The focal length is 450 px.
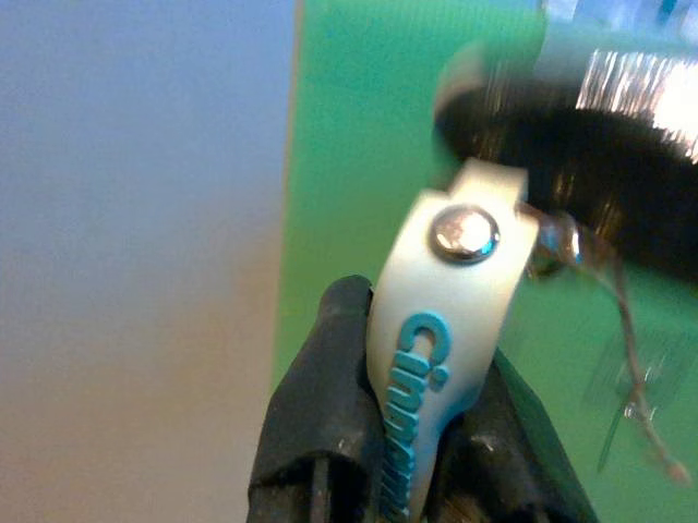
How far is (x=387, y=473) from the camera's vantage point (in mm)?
64

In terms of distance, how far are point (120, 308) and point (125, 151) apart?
81 millimetres

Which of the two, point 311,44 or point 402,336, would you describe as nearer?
point 402,336

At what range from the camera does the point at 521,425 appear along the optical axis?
0.059 meters

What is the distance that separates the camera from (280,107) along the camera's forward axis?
7.31 inches

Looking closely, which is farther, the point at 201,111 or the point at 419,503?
the point at 201,111

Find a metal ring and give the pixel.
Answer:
(556, 243)

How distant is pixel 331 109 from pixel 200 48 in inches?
2.24

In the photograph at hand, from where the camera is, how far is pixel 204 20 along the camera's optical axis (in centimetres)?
17.2

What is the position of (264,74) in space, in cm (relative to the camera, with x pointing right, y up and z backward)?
(-3.6, 7.6, -18.1)

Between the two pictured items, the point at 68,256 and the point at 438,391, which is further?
the point at 68,256

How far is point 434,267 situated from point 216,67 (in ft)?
0.515

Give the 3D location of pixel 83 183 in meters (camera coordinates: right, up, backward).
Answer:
(-0.120, 0.034, -0.197)

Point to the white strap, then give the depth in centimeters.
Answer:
[443, 327], 5.9 centimeters

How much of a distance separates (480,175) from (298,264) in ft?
0.503

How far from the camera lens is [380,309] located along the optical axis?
0.063 m

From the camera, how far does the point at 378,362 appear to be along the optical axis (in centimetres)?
6.2

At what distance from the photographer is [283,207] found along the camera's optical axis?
20.4cm

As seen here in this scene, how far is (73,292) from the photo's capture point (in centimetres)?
22.0
